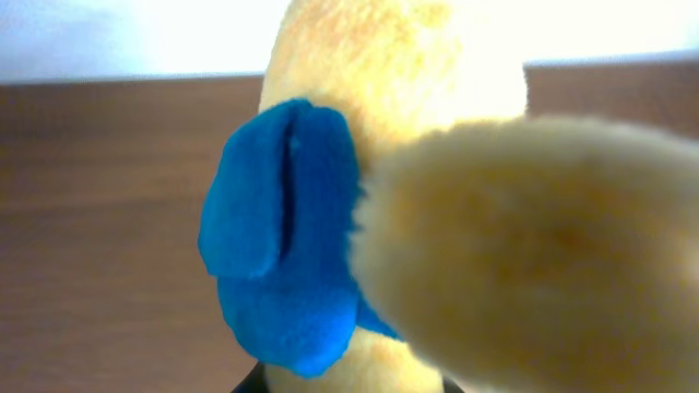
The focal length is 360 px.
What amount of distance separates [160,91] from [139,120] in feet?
0.143

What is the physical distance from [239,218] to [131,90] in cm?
43.0

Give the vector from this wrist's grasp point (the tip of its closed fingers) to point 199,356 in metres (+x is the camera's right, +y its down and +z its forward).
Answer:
(-0.133, 0.107, 0.215)

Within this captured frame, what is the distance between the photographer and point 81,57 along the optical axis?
1.198ft

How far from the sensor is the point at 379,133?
0.064 metres

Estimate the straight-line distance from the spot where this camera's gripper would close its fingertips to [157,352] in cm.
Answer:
28.9

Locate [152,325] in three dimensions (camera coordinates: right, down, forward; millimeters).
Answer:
(-178, 115, 315)

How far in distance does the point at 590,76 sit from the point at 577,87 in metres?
0.035

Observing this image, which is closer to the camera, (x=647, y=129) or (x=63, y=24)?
(x=63, y=24)

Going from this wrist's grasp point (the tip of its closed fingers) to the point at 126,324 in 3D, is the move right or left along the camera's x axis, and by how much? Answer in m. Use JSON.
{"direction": "left", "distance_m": 0.199}

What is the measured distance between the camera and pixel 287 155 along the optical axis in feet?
0.198

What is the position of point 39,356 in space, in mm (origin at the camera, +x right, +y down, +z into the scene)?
(-262, 134, 295)

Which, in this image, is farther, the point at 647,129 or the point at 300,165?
the point at 647,129

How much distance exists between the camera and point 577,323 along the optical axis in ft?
0.155

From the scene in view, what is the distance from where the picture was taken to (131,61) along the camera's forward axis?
380mm

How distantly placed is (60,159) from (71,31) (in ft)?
0.417

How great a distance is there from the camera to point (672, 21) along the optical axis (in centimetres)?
45.4

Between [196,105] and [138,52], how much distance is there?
75 mm

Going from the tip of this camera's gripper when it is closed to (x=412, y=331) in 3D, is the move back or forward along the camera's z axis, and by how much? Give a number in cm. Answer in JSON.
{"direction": "back", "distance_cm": 3.9}

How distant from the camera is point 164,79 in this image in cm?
41.3

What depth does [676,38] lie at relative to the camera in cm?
49.1

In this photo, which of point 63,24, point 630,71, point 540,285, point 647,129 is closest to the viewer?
point 540,285

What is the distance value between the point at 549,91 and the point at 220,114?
0.433 metres

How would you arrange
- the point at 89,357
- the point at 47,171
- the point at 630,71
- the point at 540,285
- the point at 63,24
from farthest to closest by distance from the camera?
the point at 630,71 → the point at 47,171 → the point at 63,24 → the point at 89,357 → the point at 540,285

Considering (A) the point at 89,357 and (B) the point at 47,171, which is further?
(B) the point at 47,171

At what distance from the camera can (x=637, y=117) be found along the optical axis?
486mm

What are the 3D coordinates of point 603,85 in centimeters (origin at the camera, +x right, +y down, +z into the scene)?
(36.1, -15.9, 50.1)
